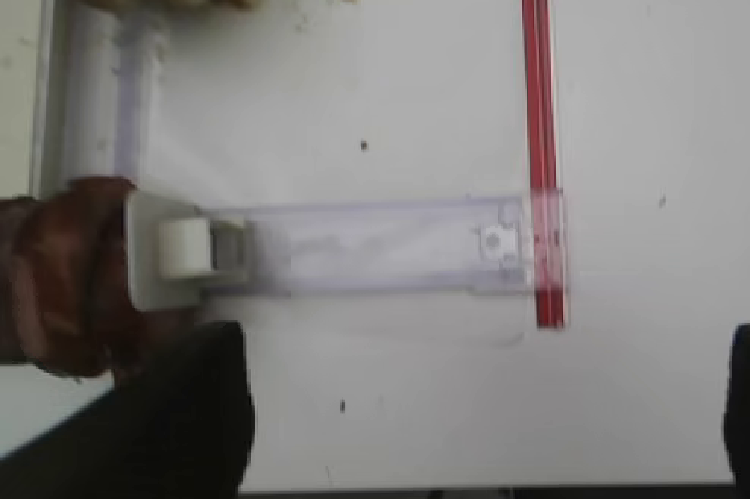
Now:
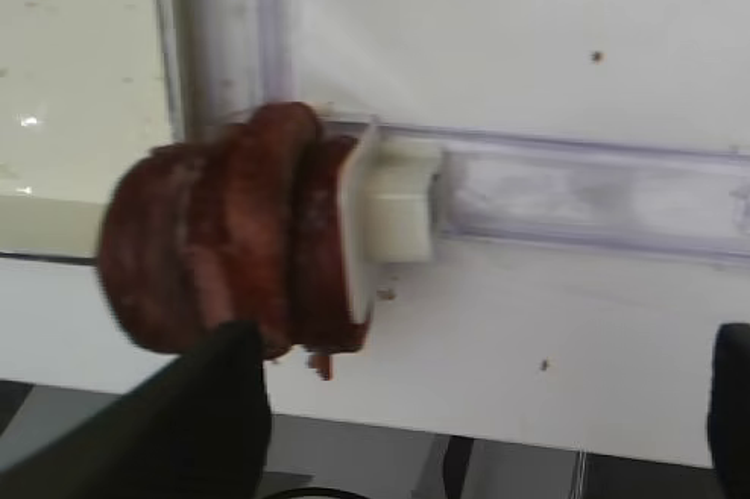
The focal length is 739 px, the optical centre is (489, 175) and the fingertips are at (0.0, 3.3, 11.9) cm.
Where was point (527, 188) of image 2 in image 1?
[314, 247]
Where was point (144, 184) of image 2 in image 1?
out of view
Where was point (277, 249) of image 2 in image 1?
[79, 254]
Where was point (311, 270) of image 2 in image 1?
[108, 277]
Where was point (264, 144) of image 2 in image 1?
[81, 188]
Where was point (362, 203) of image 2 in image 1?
[152, 233]
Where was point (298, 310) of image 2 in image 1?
[92, 305]
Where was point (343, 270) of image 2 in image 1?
[126, 267]
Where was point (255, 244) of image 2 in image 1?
[60, 247]
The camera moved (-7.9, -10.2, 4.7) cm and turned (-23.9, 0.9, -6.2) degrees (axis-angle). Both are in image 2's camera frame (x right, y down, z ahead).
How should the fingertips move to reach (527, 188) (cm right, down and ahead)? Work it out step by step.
Same point in image 1: (314, 247)
Lens distortion: small
Corrected for the turn = (314, 247) rotated by (23.9, -0.9, 6.2) degrees = (302, -92)
Shift in y = -92 − 188 = -280 px
Pixels from centre = -92 − 175 = -267 px
Depth = (focal length × move down − pixels from centre × move ahead) / shift = (739 × (-10.2) − (-267) × 4.7) / (-280) = (-7537.8 − (-1254.9)) / (-280) = -6282.9 / (-280) = 22.4 cm
Right of the camera = (x − centre x) × depth / focal length = (527 − 489) × 22.4 / 739 = 1.2 cm
Down from the camera = (y − centre y) × depth / focal length = (188 − 175) × 22.4 / 739 = 0.4 cm
Offset = (right, down, depth) − fingertips = (1.2, 0.4, 22.4) − (0.0, 3.3, 11.9) = (1.2, -2.9, 10.5) cm
If I closed now, would that point be between the fingertips? no
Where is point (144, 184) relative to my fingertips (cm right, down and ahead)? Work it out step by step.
Same point in image 1: out of view, so can't triangulate
Estimated depth ≈ 16.7 cm
Right of the camera = (x − centre x) × depth / focal length = (144 − 489) × 16.7 / 739 = -7.8 cm
Down from the camera = (y − centre y) × depth / focal length = (184 − 175) × 16.7 / 739 = 0.2 cm
Offset = (right, down, depth) − fingertips = (-7.8, 0.2, 16.7) − (0.0, 3.3, 11.9) = (-7.8, -3.1, 4.8) cm
If I closed now, would that point be between the fingertips? no
